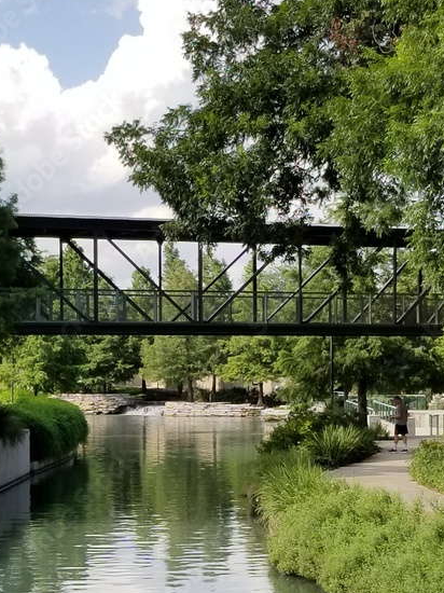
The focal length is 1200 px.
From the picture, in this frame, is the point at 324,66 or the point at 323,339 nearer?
the point at 324,66

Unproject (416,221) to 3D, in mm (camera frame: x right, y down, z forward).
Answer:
(3279, -1254, 20626)

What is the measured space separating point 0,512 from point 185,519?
17.4ft

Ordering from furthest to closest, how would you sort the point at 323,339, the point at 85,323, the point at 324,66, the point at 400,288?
the point at 400,288, the point at 323,339, the point at 85,323, the point at 324,66

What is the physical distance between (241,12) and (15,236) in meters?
12.6

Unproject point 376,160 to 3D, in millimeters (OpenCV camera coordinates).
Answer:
(2873, -2527, 22793)

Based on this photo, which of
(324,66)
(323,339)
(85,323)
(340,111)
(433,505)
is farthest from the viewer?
(323,339)

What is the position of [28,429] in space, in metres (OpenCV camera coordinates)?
(-6.79, 4.67, 41.78)

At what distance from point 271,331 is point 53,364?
33.1 meters

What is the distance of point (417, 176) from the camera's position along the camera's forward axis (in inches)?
769

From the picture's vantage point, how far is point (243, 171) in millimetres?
27493

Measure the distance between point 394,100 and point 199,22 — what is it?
945 centimetres

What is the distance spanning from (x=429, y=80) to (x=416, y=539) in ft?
23.7

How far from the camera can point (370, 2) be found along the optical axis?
25.9m

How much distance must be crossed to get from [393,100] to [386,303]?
37.5 metres

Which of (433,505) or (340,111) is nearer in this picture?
(433,505)

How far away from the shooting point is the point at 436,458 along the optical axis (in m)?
28.4

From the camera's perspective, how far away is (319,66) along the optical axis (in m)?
27.9

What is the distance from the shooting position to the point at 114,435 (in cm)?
6921

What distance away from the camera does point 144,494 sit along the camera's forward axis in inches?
1381

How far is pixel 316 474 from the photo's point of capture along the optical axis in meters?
25.0

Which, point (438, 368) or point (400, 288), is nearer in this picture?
point (438, 368)

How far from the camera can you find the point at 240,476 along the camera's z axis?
40.6 meters
